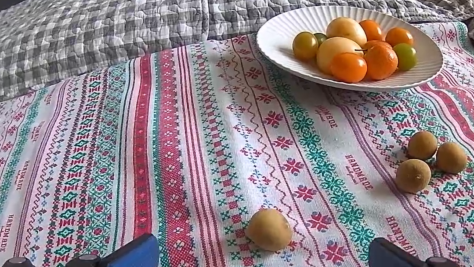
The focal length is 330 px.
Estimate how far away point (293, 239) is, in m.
0.211
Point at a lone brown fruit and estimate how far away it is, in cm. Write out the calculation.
Position in the image: (269, 235)
Endpoints: (253, 214), (286, 247)
Apparent size = √((286 - 253)² + (247 - 214)²) = 47 px
Physical size ≈ 2.8 cm
Distance = focal length × physical size / apparent size = 330 × 2.8 / 47 = 19.7 cm
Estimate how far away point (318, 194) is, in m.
0.241
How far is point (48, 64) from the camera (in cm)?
36.8
